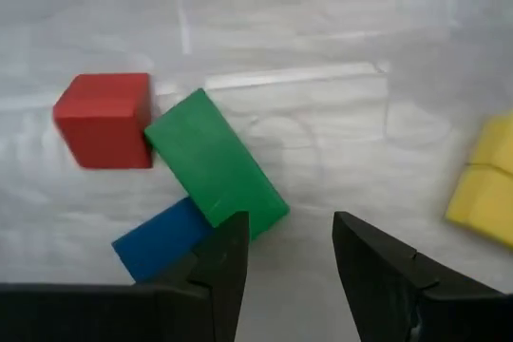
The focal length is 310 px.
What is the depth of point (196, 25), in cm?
13.2
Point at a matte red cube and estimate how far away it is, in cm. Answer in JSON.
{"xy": [103, 120], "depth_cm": 11.5}
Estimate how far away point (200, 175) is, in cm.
11.8
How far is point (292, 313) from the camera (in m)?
0.137
